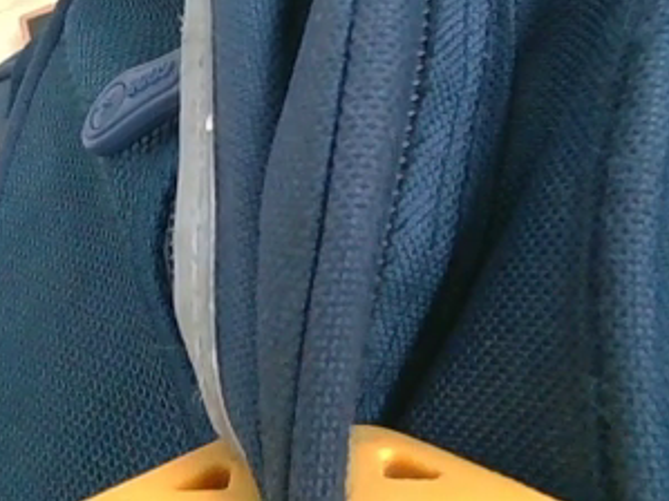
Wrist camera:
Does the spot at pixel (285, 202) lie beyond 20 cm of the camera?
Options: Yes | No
No
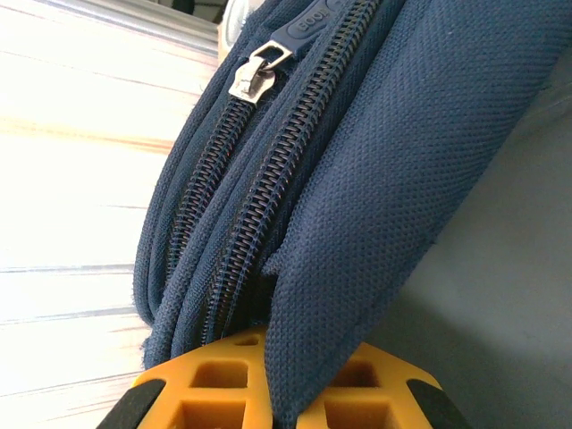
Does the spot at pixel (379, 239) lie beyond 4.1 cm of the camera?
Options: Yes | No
Yes
